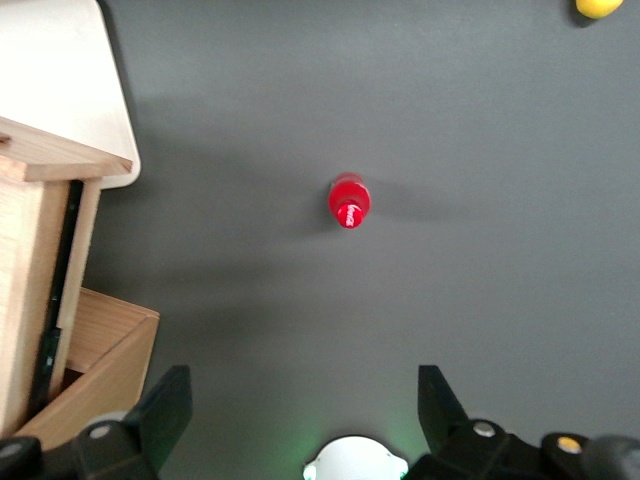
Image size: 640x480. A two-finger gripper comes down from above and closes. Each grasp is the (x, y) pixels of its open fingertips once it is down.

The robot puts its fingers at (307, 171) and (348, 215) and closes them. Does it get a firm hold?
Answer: No

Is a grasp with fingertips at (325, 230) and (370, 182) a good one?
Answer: Yes

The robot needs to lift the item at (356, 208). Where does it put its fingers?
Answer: [[327, 190], [375, 220]]

